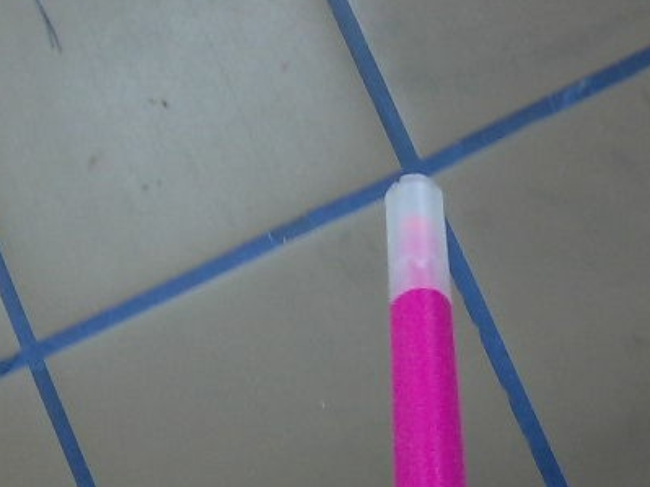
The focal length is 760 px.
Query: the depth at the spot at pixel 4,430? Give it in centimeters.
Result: The depth is 44.1 centimeters.
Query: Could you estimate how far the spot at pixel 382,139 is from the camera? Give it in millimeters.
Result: I'd estimate 401 millimeters.
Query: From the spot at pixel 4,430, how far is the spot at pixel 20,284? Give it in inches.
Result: approx 3.3 inches
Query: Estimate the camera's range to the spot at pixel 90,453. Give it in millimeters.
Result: I'd say 429 millimeters.
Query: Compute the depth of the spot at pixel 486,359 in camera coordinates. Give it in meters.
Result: That's 0.381 meters.
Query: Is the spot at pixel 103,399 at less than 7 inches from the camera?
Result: Nope.
